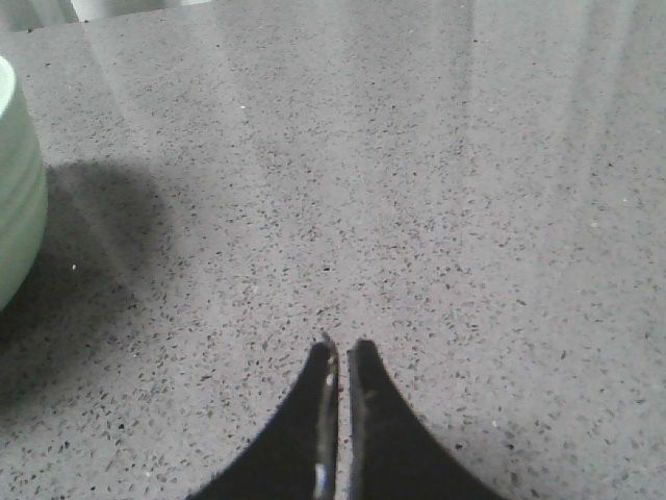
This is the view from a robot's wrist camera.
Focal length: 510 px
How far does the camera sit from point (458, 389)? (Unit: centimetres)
19.5 centimetres.

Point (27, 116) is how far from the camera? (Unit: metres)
0.223 metres.

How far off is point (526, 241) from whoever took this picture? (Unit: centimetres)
24.6 centimetres.

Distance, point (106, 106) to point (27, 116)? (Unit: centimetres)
20.1 centimetres.

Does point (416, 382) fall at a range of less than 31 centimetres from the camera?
Yes.

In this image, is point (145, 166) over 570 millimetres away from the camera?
No.

